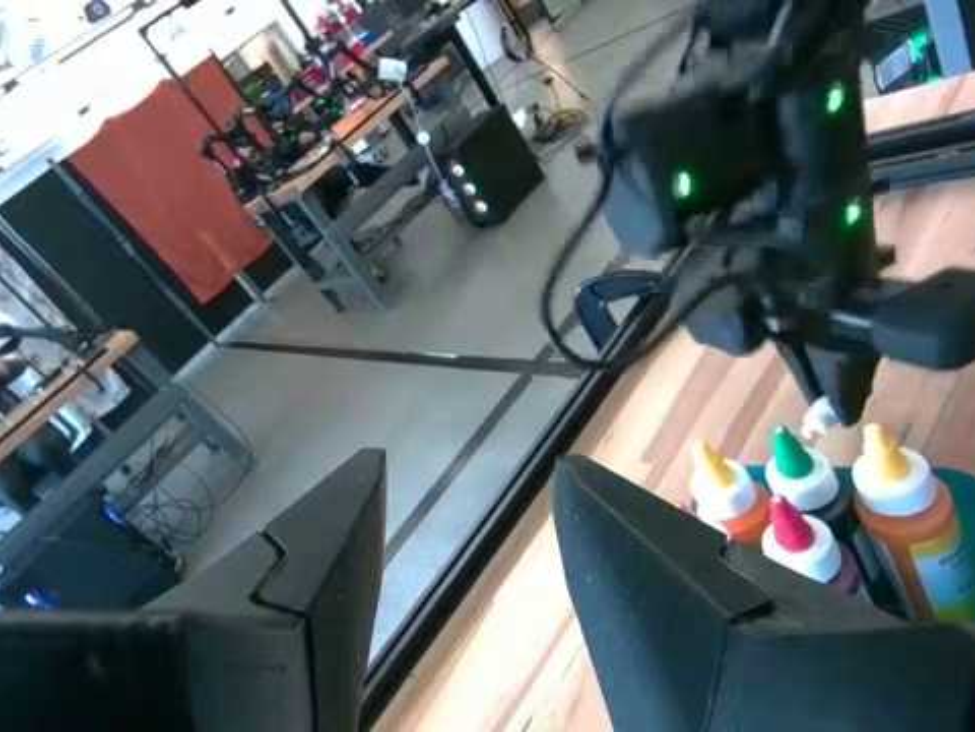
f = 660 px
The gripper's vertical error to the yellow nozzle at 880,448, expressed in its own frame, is 2.8 inches down.
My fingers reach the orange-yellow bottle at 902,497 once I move 7.3 inches right, 3.3 inches down and 5.4 inches forward.
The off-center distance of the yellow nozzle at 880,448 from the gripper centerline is 7.3 inches right.
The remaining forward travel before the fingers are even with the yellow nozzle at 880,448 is 6.1 inches.
